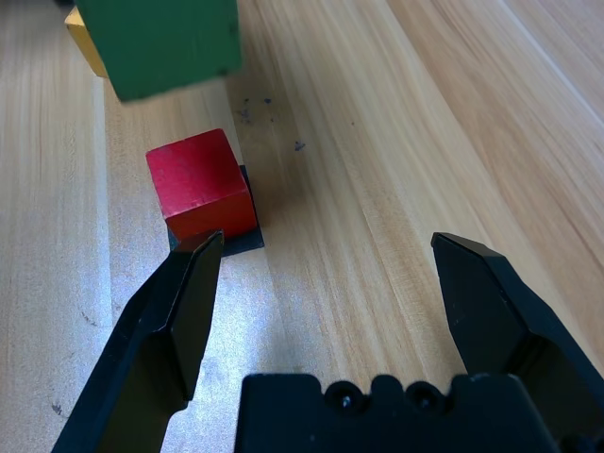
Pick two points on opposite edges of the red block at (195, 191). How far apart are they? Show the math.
Physical size: about 3.9 cm
Edges: (160, 203), (243, 177)
Size in the image = sqrt((243 - 160)^2 + (203 - 177)^2) = 87 px
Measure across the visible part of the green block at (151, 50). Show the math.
Physical size: about 3.9 cm
Edges: (98, 50), (240, 50)
Size in the image = 240 - 98 = 142 px
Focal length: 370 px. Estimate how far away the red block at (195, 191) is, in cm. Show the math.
Distance = focal length * physical size / size in the image = 370 * 3.9 / 87 = 16.6 cm
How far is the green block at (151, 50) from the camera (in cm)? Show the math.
Distance = focal length * physical size / size in the image = 370 * 3.9 / 142 = 10.2 cm
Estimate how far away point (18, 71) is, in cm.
26.6
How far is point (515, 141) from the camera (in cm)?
23.2
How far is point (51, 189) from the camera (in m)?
0.220
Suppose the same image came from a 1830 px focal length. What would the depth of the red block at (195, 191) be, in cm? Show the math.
Distance = focal length * physical size / size in the image = 1830 * 3.9 / 87 = 82.0 cm
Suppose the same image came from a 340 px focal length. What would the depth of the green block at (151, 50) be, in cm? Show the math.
Distance = focal length * physical size / size in the image = 340 * 3.9 / 142 = 9.3 cm
